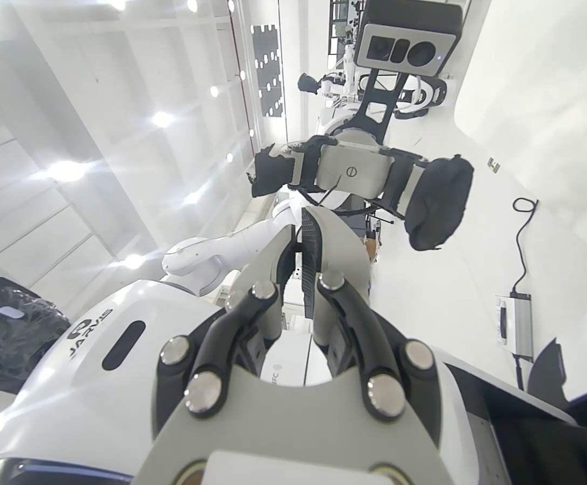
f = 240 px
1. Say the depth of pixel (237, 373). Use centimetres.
Pixel (237, 373) sits about 6.8 cm away.
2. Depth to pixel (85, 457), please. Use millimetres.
Somewhere near 302 mm.
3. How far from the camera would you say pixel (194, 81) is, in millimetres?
It's 5247 mm away.
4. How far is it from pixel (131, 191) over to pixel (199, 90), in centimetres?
I'd say 287.1 cm.
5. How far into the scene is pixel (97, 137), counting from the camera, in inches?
The camera is 155.9 in from pixel (97, 137).
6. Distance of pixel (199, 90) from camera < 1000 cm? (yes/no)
Yes
